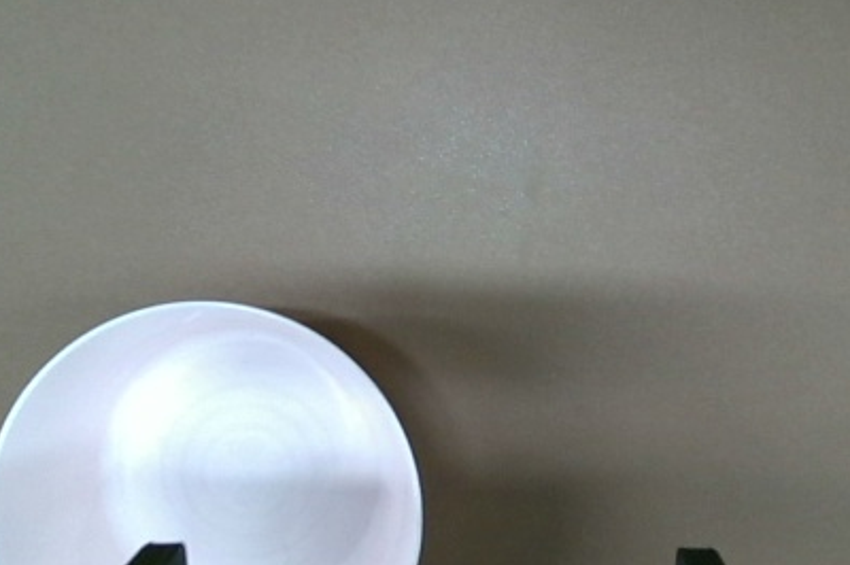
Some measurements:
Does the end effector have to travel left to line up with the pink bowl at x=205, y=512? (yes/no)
Yes
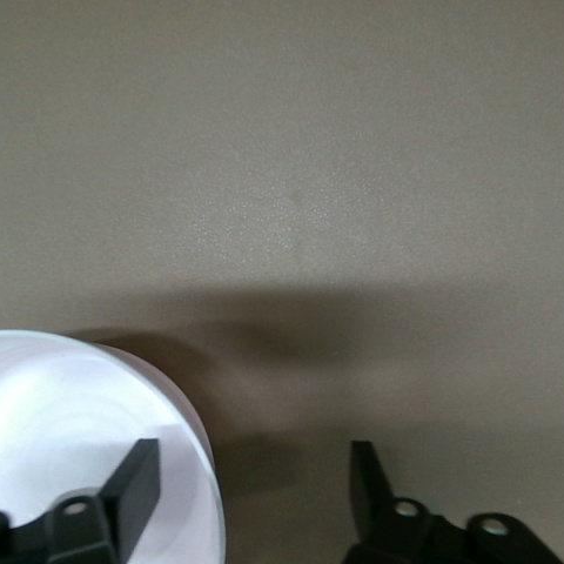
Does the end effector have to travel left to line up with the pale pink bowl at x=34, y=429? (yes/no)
Yes
